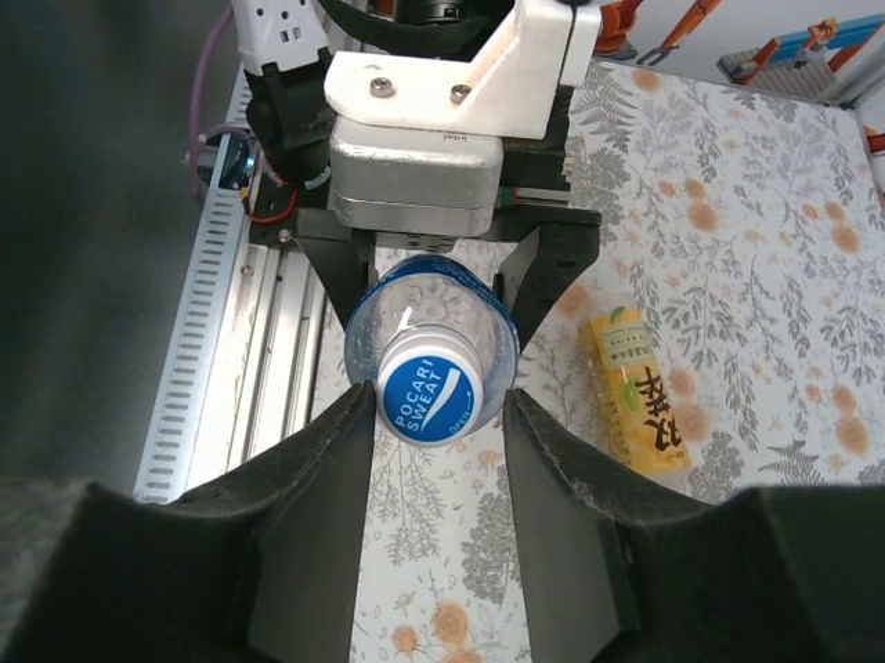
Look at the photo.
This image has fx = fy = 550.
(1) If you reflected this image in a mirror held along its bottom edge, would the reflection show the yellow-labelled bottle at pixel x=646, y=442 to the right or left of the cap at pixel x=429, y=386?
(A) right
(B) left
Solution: (A) right
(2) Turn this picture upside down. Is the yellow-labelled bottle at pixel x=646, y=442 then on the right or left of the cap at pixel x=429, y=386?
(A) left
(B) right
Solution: (A) left
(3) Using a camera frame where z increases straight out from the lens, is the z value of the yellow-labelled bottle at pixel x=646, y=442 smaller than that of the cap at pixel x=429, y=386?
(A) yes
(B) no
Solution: (B) no
